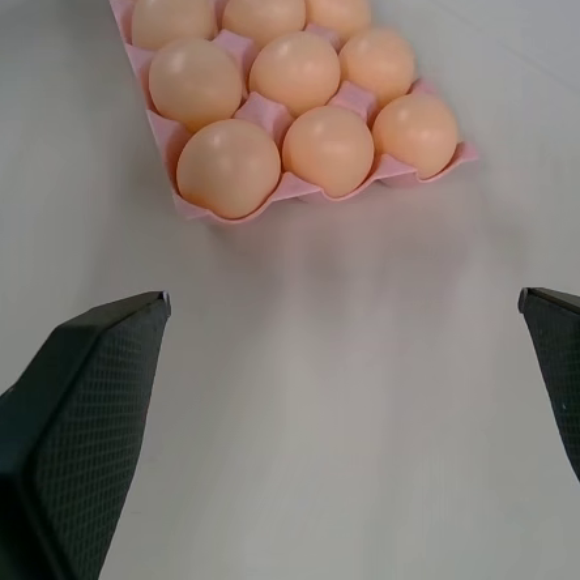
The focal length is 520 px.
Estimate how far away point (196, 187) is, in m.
0.192
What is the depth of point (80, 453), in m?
0.064
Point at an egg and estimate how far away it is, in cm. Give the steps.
Pixel: (229, 171)
Edges: (187, 145), (273, 188)
Apparent size = √((273 - 187)² + (188 - 145)²) = 96 px
Actual size ≈ 3.6 cm
Depth = focal length · actual size / apparent size = 520 · 3.6 / 96 = 19.5 cm
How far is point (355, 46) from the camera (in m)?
0.235
